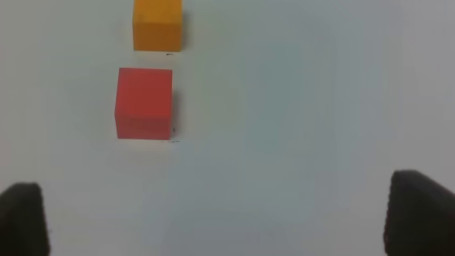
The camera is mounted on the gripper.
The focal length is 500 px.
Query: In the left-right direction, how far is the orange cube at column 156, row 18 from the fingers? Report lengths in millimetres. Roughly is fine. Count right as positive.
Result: -26
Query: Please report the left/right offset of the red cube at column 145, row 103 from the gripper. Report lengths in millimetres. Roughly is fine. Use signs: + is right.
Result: -32
